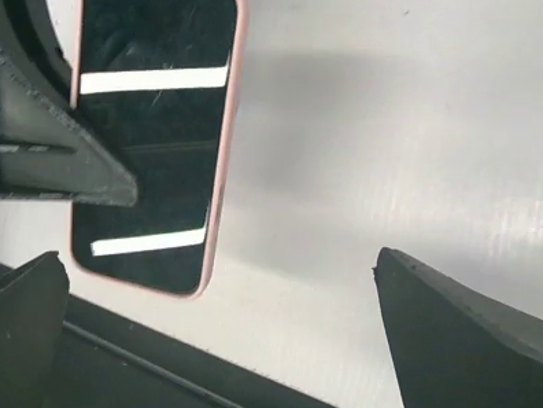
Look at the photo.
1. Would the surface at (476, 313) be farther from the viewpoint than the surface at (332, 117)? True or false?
False
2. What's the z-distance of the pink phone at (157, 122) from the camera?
23.6 centimetres
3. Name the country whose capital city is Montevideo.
Montevideo is the capital of Uruguay.
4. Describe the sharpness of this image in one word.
Soft
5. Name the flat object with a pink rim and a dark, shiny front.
A smartphone
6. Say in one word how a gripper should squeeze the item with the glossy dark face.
Gently
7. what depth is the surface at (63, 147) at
23.4 centimetres
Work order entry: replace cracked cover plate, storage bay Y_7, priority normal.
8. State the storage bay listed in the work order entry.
The storage bay listed is Y_7.
